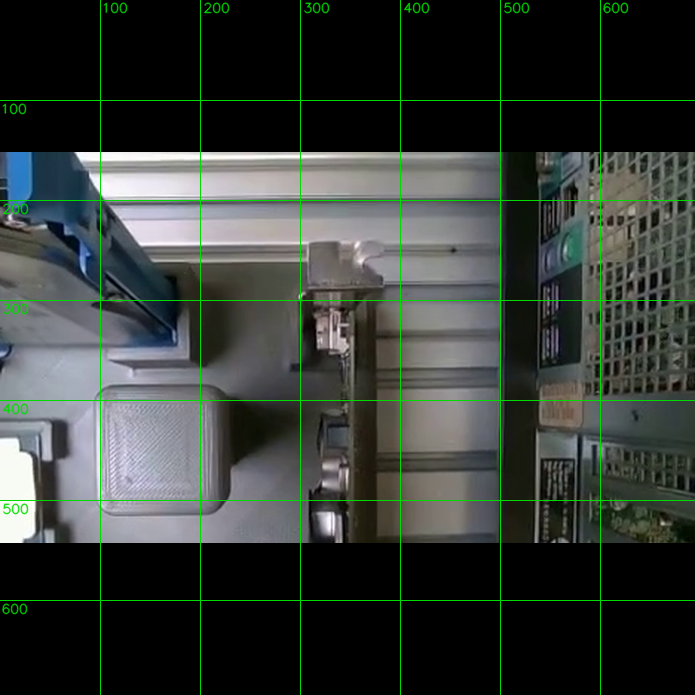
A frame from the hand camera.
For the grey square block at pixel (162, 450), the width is 1.2 in.
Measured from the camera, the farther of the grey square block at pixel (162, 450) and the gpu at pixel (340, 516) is the gpu.
